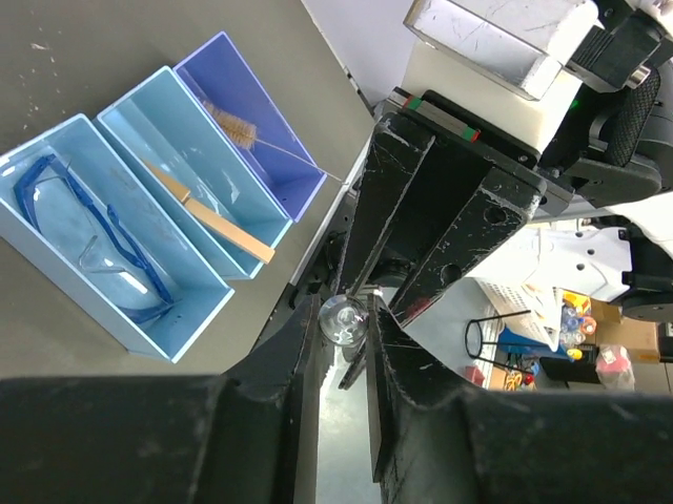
Give me the range from the camera to the spot at pixel (137, 337). No need to be exact. Reply in plain English.
I'd estimate 30 cm.
Depth estimate for the spot at pixel (365, 19), please. No need to be exact. Reply in plain English.
Its depth is about 59 cm.
Which of the spot at pixel (375, 84) and the spot at pixel (641, 315) is at the front, depth-wise? Reply in plain English.
Going with the spot at pixel (641, 315).
